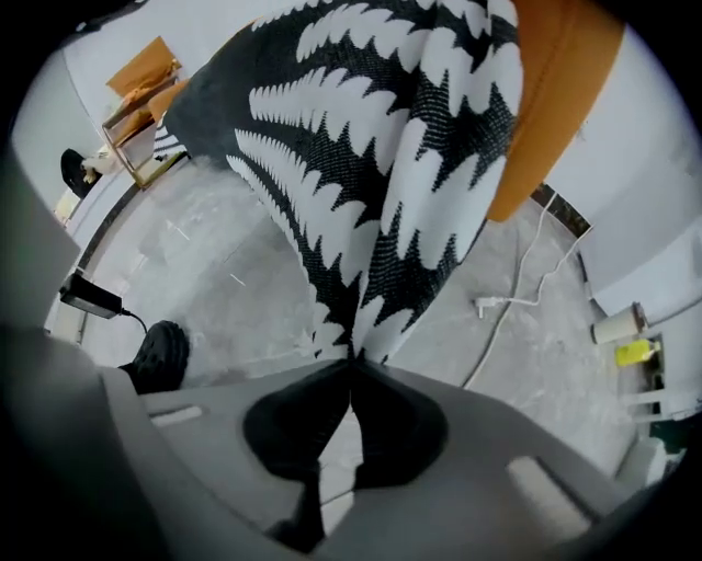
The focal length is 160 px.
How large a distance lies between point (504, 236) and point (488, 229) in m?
0.052

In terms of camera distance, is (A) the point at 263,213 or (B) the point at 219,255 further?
(A) the point at 263,213

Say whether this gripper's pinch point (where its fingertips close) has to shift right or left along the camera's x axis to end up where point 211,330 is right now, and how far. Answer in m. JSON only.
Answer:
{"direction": "left", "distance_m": 0.242}

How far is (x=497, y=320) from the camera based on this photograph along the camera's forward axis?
0.244 meters

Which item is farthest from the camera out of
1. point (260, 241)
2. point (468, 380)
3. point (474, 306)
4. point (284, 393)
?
point (260, 241)

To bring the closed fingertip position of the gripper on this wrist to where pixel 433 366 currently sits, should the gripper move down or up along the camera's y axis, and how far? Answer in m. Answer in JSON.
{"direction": "down", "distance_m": 0.080}

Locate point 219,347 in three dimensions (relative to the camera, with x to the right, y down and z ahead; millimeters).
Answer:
(-222, 115, 217)

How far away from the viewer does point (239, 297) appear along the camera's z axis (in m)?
0.254

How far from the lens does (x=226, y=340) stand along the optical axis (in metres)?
0.223

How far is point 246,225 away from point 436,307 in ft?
1.389

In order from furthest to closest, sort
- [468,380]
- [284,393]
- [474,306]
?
[474,306] > [468,380] > [284,393]

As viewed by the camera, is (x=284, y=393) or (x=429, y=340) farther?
(x=429, y=340)

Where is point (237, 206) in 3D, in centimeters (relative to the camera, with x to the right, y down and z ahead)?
(-30.1, -18.8, 35.4)

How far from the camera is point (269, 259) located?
0.940 feet

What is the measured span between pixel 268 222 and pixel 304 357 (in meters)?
0.285

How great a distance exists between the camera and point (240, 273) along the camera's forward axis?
27.3 cm

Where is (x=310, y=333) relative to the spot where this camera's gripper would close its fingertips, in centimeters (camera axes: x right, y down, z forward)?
(-5.6, 2.8, 12.5)

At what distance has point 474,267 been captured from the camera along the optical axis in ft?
0.951

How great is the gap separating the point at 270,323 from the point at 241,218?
0.271 metres

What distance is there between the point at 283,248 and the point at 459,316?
34.0cm

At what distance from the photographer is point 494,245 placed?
0.319m

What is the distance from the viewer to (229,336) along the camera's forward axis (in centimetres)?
22.5

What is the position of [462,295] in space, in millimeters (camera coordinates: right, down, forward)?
(197, 30, 265)

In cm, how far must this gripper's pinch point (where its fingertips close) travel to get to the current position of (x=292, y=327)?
15.7

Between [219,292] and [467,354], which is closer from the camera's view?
[467,354]

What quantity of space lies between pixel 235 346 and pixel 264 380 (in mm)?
217

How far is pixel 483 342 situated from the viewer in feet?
0.749
